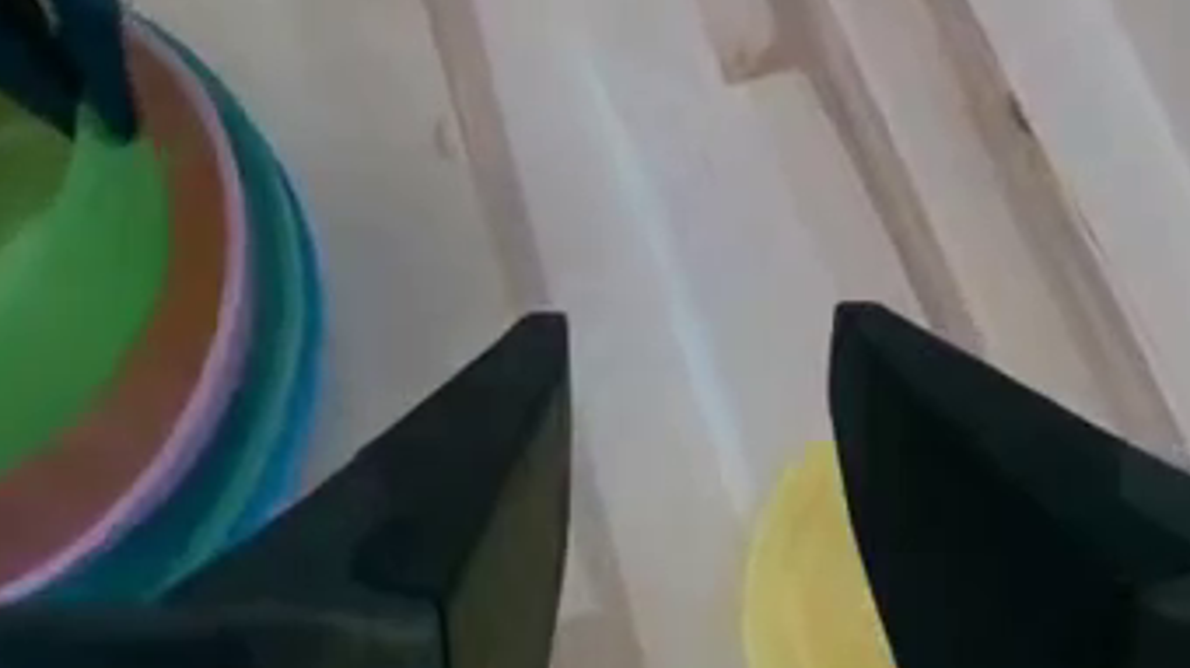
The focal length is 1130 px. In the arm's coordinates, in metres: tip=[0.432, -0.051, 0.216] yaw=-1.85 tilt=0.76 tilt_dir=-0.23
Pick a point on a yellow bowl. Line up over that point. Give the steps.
Yellow bowl: at (813, 599)
Going straight down, the gripper lands at: (682, 560)
Error right in the image ≈ 0.036 m
Error up in the image ≈ -0.010 m
Image right, in the arm's axes = (cos(yaw), sin(yaw)) = (cos(-1.85), sin(-1.85)) = (-0.276, -0.961)
Image up, in the arm's axes = (-sin(yaw), cos(yaw)) = (0.961, -0.276)
Move = error right * image right + error up * image up = 0.036 * (-0.276, -0.961) + (-0.010) * (0.961, -0.276) = (-0.020, -0.032) m
Goal = tip + move = (0.432, -0.051) + (-0.020, -0.032) = (0.412, -0.083) m
Length of the move = sqrt((-0.020)^2 + (-0.032)^2) = 0.038 m
Lined up before the move (within 0.02 m)? 0.038 >= 0.02, so no
